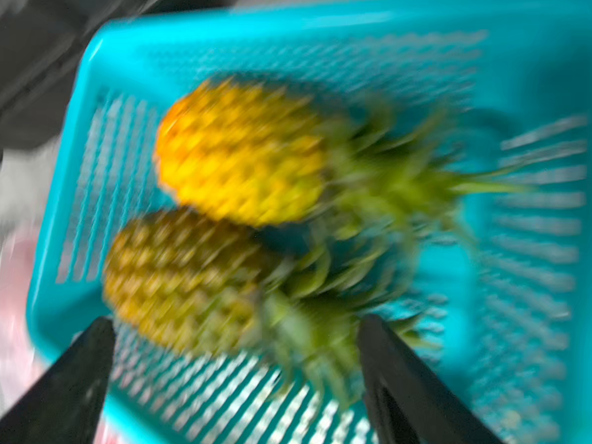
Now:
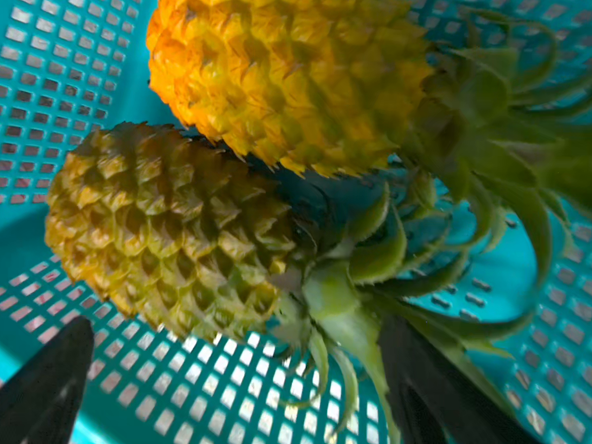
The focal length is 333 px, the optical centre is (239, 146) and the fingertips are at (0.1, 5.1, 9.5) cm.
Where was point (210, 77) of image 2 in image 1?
[187, 170]
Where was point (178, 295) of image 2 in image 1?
[181, 320]
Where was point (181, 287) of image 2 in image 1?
[181, 314]
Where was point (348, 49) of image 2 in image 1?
[262, 136]
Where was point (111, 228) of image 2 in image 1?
[140, 277]
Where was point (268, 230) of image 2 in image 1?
[240, 264]
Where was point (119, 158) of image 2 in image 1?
[144, 230]
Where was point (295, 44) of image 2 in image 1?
[230, 140]
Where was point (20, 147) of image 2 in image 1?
[93, 236]
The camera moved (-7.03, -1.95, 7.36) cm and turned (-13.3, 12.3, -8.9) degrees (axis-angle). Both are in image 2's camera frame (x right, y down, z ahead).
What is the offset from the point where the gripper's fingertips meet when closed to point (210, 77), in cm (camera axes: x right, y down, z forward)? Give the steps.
Match in image 1: (187, 170)
Lens distortion: small
With the camera's turn undone = (187, 170) rotated by (13.3, -12.3, 8.9) degrees = (112, 76)
Parallax in x = 112 - 210 = -98 px
Pixels from centre = 112 - 239 = -127 px
Depth = (focal length · move right - pixels from centre · move ahead) / parallax = (333 · (-7.03) - (-127) · 7.36) / (-98) = (-2340.99 - (-934.72)) / (-98) = -1406.27 / (-98) = 14.3 cm
Right of the camera ≈ -1.2 cm
Down from the camera ≈ -2.8 cm
Offset = (right, down, depth) - fingertips = (-1.2, -2.8, 14.3) - (0.1, 5.1, 9.5) = (-1.3, -7.9, 4.8) cm
Between the fingers? no
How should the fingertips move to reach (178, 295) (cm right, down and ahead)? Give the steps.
Match in image 1: (181, 320)
Lens distortion: small
With the camera's turn undone = (181, 320) rotated by (13.3, -12.3, 8.9) degrees = (91, 223)
Parallax in x = 91 - 178 = -87 px
Pixels from centre = 91 - 239 = -148 px
Depth = (focal length · move right - pixels from centre · move ahead) / parallax = (333 · (-7.03) - (-148) · 7.36) / (-87) = (-2340.99 - (-1089.28)) / (-87) = -1251.71 / (-87) = 14.4 cm
Right of the camera ≈ -2.7 cm
Down from the camera ≈ 6.0 cm
Offset = (right, down, depth) - fingertips = (-2.7, 6.0, 14.4) - (0.1, 5.1, 9.5) = (-2.8, 0.9, 4.9) cm
Between the fingers? no
